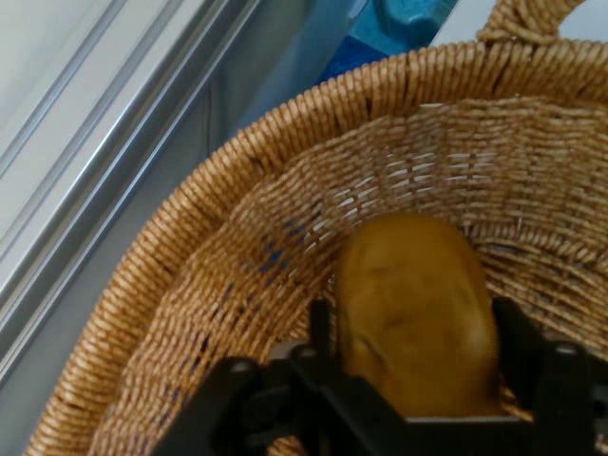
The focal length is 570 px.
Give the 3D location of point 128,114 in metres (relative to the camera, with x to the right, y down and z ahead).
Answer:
(-0.096, -0.062, 0.316)

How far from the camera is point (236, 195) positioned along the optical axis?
7.54 inches

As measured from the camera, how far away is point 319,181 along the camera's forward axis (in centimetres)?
20.6

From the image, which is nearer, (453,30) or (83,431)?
(83,431)

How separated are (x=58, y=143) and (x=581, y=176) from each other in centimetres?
25.9

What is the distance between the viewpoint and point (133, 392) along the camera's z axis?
20.0cm

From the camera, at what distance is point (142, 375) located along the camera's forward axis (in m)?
0.201

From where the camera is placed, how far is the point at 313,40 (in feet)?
2.092

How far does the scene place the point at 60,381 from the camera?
174mm

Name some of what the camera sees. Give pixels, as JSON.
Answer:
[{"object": "yellowish-brown potato", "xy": [417, 305]}]

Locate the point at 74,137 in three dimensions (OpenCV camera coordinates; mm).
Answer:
(-125, -49, 315)

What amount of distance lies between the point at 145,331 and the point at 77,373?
0.027 m

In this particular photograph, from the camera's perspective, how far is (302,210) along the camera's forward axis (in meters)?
0.212

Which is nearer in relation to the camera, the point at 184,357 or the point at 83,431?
the point at 83,431

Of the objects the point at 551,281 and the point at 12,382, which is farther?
the point at 12,382

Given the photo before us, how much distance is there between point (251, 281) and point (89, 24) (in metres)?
0.201

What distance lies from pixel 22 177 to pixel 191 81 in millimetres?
110

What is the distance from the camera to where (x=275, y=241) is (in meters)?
0.215
